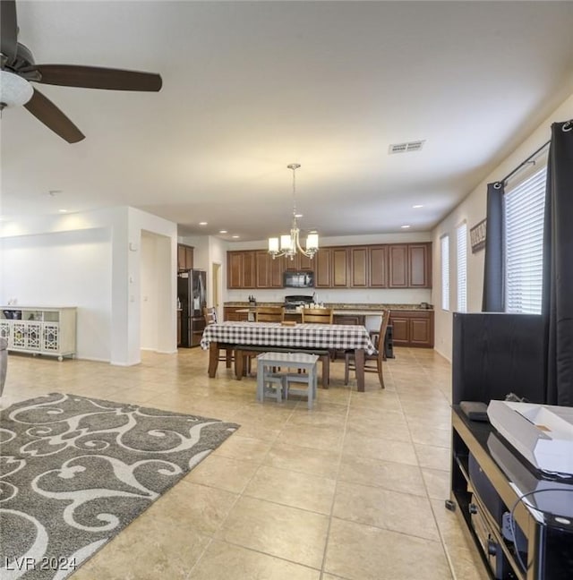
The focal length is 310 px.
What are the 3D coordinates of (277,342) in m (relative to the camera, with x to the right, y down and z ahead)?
(-0.12, 0.67, 4.02)

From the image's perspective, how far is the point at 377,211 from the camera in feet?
17.8

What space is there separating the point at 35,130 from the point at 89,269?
3.51m

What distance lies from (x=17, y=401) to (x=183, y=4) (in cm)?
404

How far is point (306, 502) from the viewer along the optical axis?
5.96ft

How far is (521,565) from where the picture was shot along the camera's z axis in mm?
1021

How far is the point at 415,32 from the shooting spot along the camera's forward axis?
5.26ft

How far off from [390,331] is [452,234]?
2.04 metres

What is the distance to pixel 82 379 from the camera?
438 cm

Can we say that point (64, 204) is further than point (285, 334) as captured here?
Yes

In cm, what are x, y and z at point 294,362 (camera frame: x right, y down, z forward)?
(8, 79, 343)

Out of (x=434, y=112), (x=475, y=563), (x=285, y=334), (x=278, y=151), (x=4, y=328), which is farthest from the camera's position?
(x=4, y=328)

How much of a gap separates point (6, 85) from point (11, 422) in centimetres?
282

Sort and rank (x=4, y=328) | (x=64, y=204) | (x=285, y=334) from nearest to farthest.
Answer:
(x=285, y=334)
(x=64, y=204)
(x=4, y=328)

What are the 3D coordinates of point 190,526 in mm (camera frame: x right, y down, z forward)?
(-497, 1224, 1619)

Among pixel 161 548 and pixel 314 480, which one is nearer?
pixel 161 548

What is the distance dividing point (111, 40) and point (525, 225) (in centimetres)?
341

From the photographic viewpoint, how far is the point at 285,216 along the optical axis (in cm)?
573

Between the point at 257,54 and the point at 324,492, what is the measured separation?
102 inches

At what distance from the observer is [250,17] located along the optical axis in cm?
151

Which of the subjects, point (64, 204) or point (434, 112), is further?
point (64, 204)

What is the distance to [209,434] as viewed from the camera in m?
2.64

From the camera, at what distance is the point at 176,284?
6590mm
